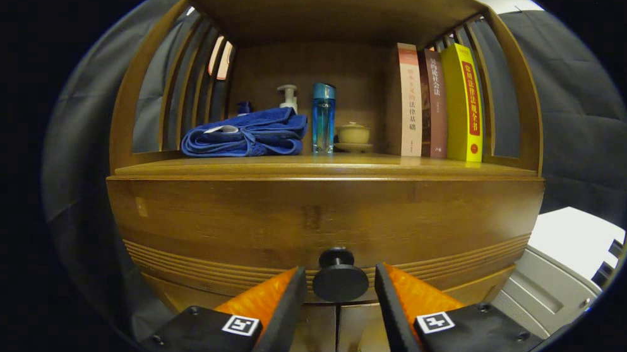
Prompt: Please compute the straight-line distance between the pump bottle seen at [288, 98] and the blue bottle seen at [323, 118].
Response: 11.7 centimetres.

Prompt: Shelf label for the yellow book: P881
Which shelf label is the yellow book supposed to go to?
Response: The yellow book should go to the shelf labelled P881.

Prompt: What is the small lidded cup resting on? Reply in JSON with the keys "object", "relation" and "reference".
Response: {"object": "small lidded cup", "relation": "on", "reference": "saucer"}

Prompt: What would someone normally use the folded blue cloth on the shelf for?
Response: It is normally used for wiping or drying things.

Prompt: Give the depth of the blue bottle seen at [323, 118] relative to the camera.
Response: 49.4 centimetres.

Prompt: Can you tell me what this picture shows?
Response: A gripper with orange pads faces a wooden cabinet whose shelf holds a blue cloth, a blue bottle, a small lidded cup and some thick books.

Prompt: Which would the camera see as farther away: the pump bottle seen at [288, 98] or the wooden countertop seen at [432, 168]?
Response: The pump bottle.

